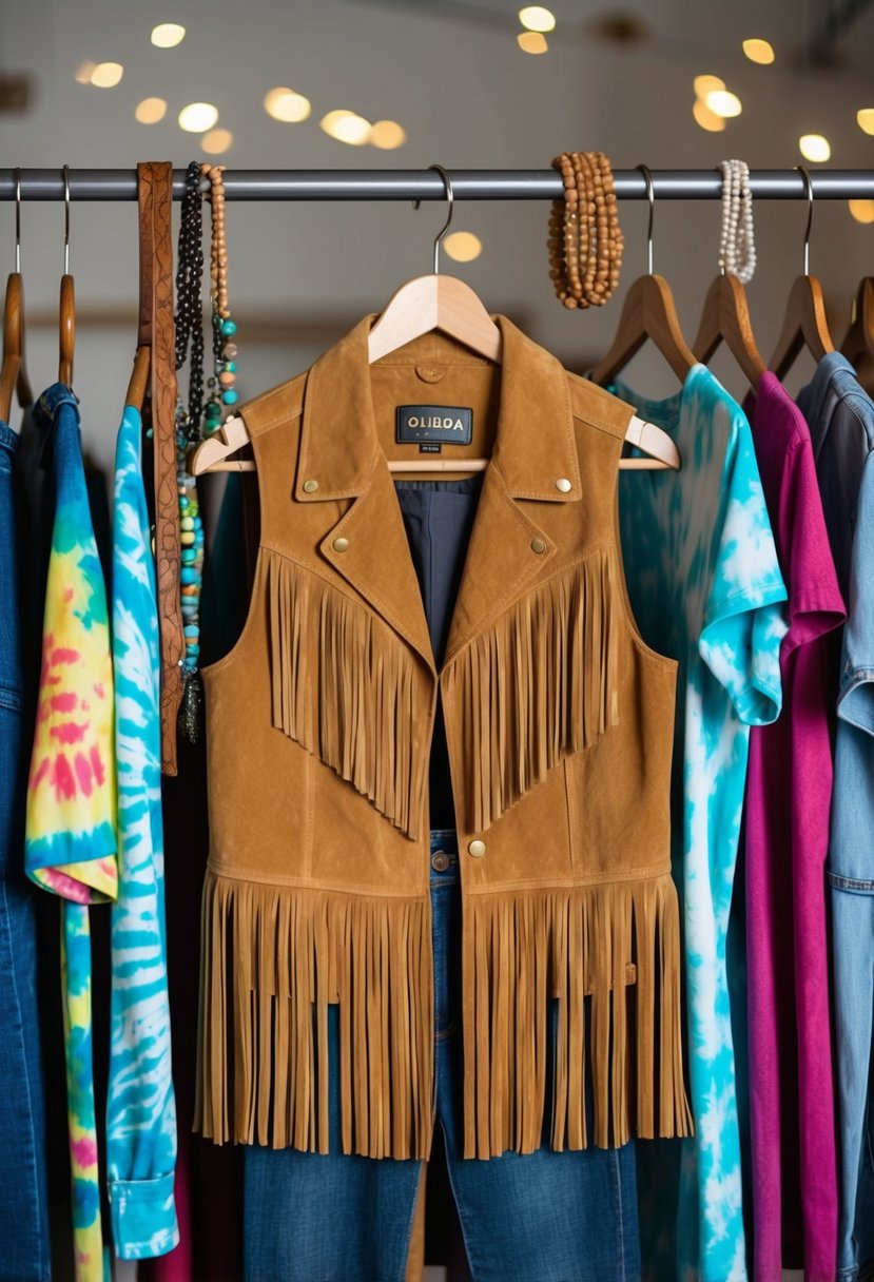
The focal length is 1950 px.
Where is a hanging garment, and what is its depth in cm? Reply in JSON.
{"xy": [370, 772], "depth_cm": 165.2}
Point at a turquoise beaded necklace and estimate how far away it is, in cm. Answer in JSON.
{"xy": [192, 415], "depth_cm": 169.1}
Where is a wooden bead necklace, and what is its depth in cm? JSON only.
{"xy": [220, 308], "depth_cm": 165.0}
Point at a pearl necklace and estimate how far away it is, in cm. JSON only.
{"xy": [737, 221], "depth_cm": 176.9}
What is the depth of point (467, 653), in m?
1.662
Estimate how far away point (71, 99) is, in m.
2.153
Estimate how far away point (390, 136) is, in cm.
219.0
